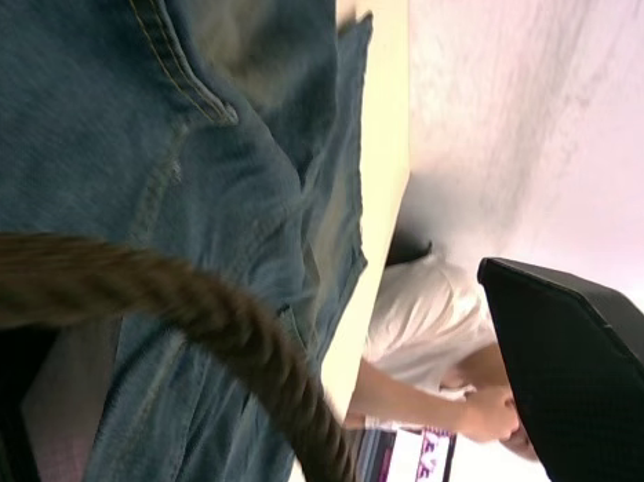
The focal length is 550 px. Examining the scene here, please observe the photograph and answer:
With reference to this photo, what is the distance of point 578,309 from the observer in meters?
0.076

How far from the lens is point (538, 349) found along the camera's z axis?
0.281 ft

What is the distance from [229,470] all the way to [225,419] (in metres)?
0.044

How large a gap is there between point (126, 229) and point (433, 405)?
848 millimetres

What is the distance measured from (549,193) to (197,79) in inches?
32.55

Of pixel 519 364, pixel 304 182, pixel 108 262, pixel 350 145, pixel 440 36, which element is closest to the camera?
pixel 108 262

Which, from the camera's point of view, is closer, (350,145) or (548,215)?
(350,145)

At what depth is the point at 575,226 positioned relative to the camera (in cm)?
94.8

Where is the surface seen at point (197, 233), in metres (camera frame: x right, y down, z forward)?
(-0.054, -0.003, 0.228)

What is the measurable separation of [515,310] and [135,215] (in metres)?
0.128

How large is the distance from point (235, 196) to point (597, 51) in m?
0.564

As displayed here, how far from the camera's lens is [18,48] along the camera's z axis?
0.381ft

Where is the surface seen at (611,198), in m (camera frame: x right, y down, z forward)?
(0.438, -0.064, 0.861)

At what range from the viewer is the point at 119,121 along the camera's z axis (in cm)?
15.6

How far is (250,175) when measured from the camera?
0.818 ft

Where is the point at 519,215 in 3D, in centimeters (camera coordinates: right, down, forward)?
(33.9, -4.5, 97.4)

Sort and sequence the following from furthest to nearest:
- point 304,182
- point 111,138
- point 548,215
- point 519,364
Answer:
point 548,215 > point 304,182 > point 111,138 > point 519,364

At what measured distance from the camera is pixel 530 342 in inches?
3.47

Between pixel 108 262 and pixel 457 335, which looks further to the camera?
pixel 457 335

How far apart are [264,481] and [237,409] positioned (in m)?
0.129

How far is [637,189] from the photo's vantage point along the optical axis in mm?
825

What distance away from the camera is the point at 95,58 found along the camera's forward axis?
0.461 ft

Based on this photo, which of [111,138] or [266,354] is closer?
[266,354]
